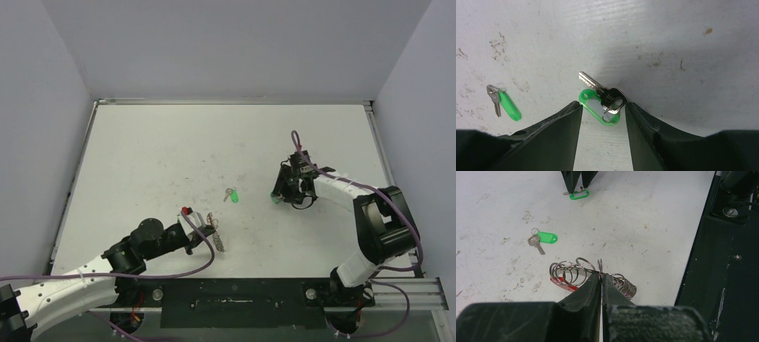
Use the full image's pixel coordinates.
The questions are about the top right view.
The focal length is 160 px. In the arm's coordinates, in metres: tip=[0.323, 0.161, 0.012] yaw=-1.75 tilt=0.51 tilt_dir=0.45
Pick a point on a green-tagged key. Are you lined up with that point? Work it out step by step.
Green-tagged key: pixel (610, 97)
Going straight down, the gripper lands at: (604, 102)
Offset right in the image: about 0.005 m
Offset up in the image: about 0.005 m
Image right, in the arm's axes = (cos(yaw), sin(yaw)) = (cos(-1.75), sin(-1.75)) = (-0.178, -0.984)
Image up, in the arm's axes = (-sin(yaw), cos(yaw)) = (0.984, -0.178)
Move = offset right * image right + offset up * image up = 0.005 * (-0.178, -0.984) + 0.005 * (0.984, -0.178) = (0.004, -0.006) m
Goal = tip + move = (0.323, 0.161) + (0.004, -0.006) = (0.327, 0.155) m
Length of the move = sqrt(0.004^2 + (-0.006)^2) = 0.007 m
Lined up (within 0.02 m)? 0.007 < 0.02, so yes
